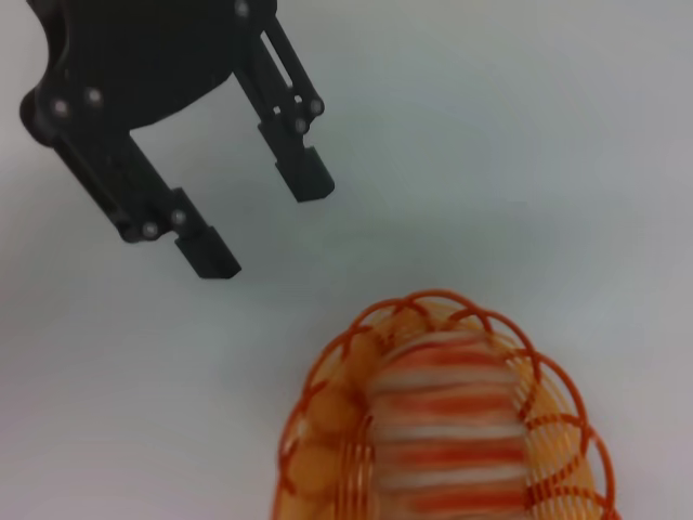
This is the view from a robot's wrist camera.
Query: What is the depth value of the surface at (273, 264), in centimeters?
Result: 31.9 centimeters or so.
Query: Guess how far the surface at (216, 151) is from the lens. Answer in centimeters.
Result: 33.5 centimeters, roughly.
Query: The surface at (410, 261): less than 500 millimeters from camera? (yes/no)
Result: Yes
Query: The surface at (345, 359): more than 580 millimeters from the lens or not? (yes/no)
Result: No
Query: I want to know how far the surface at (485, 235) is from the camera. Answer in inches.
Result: Depth: 13.4 inches.
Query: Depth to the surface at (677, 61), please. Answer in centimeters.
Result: Around 39.7 centimeters.
